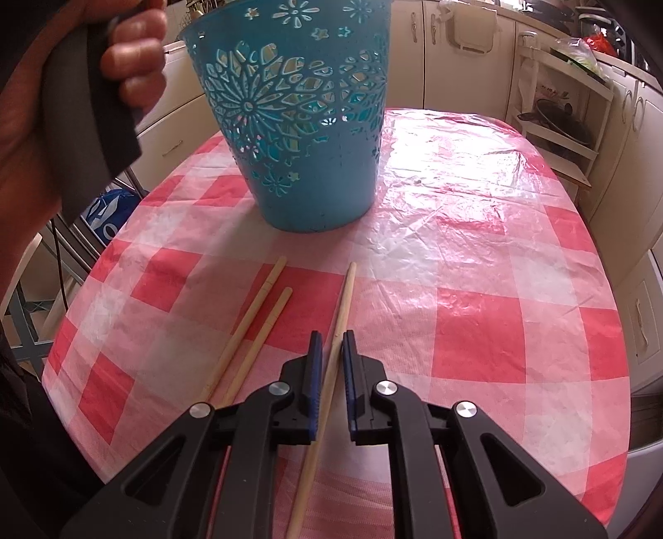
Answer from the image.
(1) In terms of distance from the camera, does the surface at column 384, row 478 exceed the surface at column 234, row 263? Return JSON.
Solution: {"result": false}
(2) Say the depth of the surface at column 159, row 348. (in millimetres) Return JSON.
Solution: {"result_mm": 136}
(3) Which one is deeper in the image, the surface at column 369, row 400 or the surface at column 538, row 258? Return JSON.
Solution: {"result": "surface at column 538, row 258"}
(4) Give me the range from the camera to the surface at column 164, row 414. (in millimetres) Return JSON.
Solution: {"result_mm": 109}
